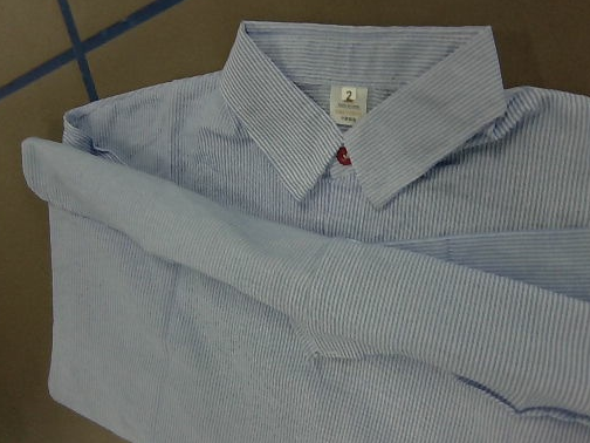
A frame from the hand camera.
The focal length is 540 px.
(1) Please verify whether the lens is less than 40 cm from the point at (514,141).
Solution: Yes
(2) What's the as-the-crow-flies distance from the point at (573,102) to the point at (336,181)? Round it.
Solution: 14 cm
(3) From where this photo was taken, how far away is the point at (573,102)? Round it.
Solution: 29 cm
